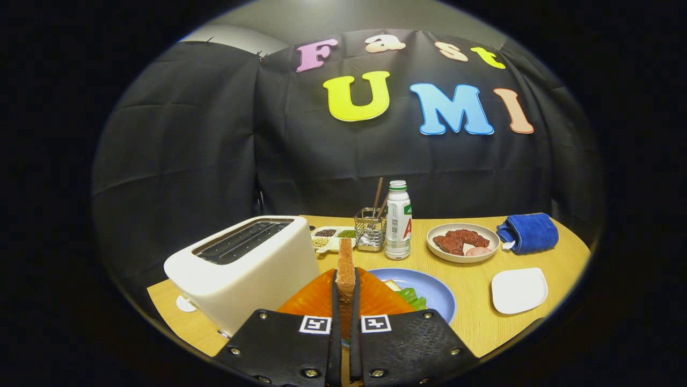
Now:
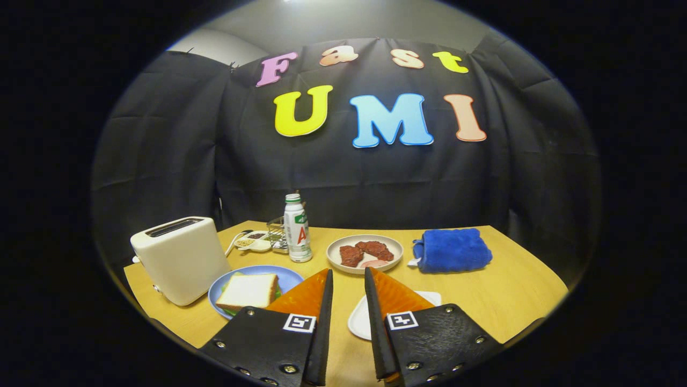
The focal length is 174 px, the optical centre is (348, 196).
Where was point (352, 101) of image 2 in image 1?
[412, 88]
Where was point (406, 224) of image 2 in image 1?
[475, 213]
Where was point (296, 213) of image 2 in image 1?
[405, 203]
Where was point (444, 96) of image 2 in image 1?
[494, 89]
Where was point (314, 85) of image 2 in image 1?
[367, 71]
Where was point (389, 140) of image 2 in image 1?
[456, 128]
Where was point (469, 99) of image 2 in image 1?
[514, 93]
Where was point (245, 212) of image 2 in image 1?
[294, 206]
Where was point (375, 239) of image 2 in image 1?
[463, 228]
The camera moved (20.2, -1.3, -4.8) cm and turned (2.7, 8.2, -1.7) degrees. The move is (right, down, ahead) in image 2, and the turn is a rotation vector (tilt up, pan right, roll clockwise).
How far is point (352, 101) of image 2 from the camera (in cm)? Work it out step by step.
Match in image 1: (412, 88)
Lens distortion: too large to triangulate
Depth by eye ≈ 69.6 cm
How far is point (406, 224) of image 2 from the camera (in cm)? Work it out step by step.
Match in image 1: (475, 213)
Lens distortion: too large to triangulate
Depth by eye ≈ 73.7 cm
